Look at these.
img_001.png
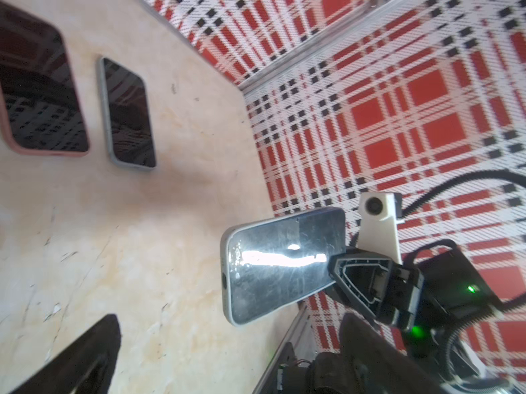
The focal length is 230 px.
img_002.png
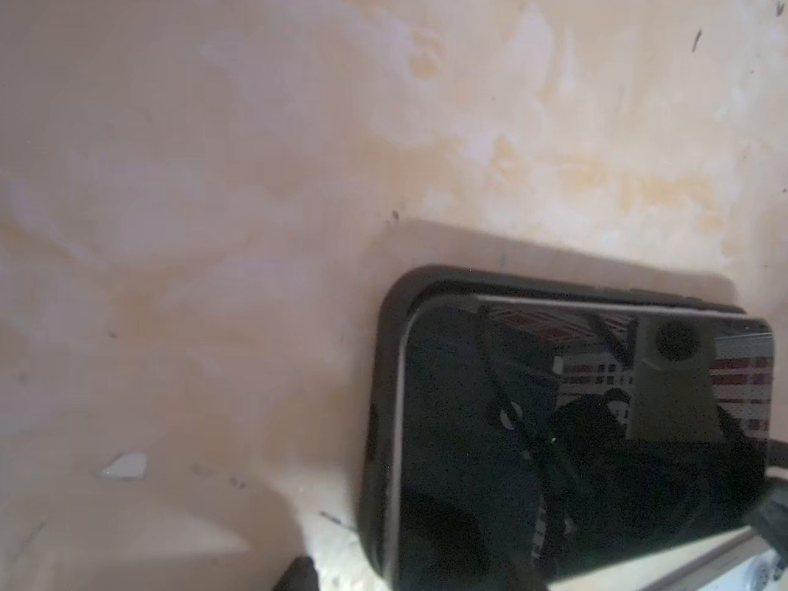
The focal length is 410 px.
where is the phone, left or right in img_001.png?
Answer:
left
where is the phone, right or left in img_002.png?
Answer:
right
